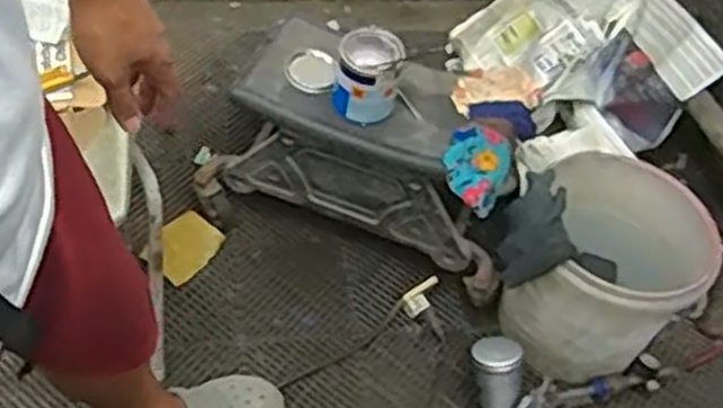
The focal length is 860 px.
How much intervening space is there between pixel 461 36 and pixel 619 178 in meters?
0.653

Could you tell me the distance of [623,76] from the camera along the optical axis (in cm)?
179.2

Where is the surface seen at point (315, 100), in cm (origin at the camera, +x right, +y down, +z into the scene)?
(-7.6, -17.1, 142.6)

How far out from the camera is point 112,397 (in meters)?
1.070

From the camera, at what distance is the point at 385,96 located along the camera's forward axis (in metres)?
1.364

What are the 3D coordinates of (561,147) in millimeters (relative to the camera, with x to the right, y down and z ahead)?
(406, -116, 1779)

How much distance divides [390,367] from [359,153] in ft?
1.221

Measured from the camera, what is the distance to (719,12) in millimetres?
1951

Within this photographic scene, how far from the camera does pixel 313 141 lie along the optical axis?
1.434 m

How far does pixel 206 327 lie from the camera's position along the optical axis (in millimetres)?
1495

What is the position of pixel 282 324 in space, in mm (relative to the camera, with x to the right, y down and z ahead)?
(-140, 211, 1522)

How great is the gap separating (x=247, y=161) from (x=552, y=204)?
543 mm

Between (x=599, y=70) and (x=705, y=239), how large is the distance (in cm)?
56.4

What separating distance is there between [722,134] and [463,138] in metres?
0.509

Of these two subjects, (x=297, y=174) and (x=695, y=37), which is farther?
(x=695, y=37)

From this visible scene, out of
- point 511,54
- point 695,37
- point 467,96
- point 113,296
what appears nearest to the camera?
point 113,296

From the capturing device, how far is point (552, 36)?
176.3 cm

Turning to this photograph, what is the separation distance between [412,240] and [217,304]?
0.364 meters

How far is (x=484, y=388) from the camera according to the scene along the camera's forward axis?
4.606ft

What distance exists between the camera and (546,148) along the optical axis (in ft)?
5.827

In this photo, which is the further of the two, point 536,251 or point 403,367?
point 403,367

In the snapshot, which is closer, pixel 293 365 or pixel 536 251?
pixel 536 251

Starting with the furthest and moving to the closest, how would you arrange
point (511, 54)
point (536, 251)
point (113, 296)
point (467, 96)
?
point (511, 54)
point (467, 96)
point (536, 251)
point (113, 296)
